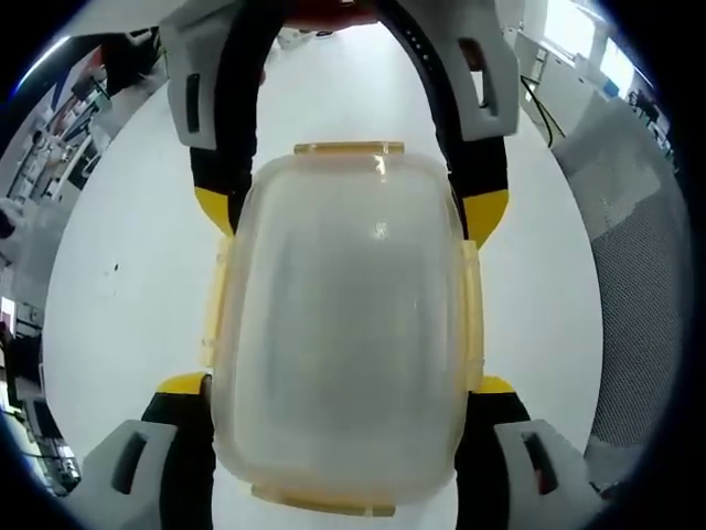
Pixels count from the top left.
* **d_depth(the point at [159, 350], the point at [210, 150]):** 83 mm.
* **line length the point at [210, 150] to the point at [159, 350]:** 199 mm.
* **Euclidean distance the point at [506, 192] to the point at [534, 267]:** 130 mm.
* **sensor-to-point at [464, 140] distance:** 64 mm.
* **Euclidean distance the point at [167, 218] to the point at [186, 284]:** 107 mm.
